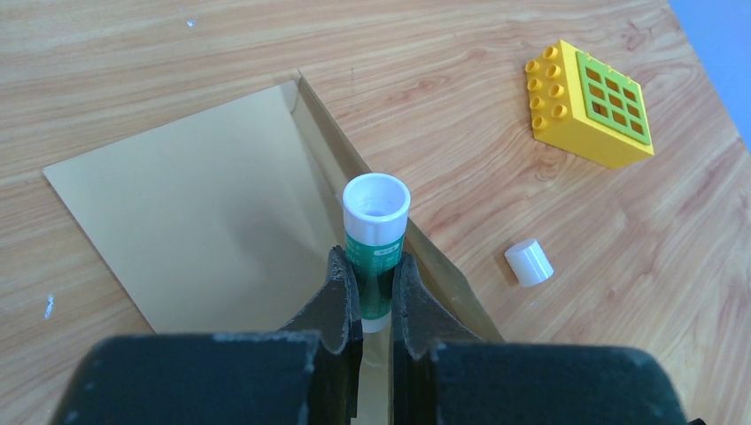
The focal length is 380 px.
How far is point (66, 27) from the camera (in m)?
0.145
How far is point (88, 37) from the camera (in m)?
0.148
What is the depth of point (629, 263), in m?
0.288
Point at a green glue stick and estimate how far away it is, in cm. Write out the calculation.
Position in the image: (376, 198)
Opposite edges: (345, 248), (400, 257)
Span in pixels = sqrt((400 - 345)^2 + (257 - 248)^2) = 56 px
Physical span ≈ 1.8 cm
Depth = focal length * physical span / span in pixels = 380 * 1.8 / 56 = 12.2 cm
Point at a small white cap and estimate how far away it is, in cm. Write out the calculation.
Position in the image: (525, 257)
Opposite edges: (518, 243), (540, 282)
Span in pixels = sqrt((540 - 518)^2 + (282 - 243)^2) = 45 px
Physical span ≈ 2.4 cm
Depth = focal length * physical span / span in pixels = 380 * 2.4 / 45 = 20.3 cm
